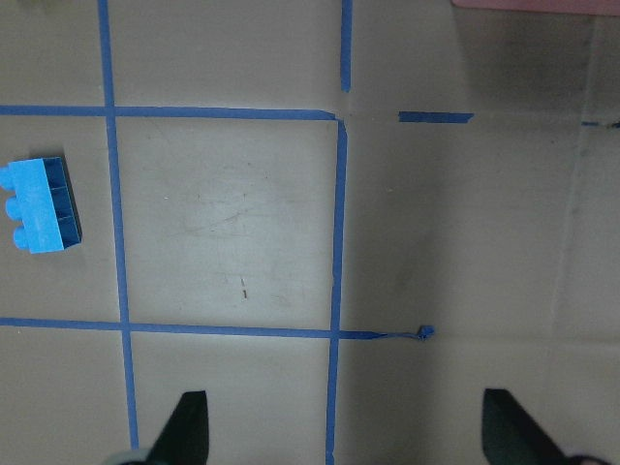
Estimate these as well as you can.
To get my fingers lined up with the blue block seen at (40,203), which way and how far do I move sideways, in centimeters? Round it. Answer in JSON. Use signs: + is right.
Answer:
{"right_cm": -30}
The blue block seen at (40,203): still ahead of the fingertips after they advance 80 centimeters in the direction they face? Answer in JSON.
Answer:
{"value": false}
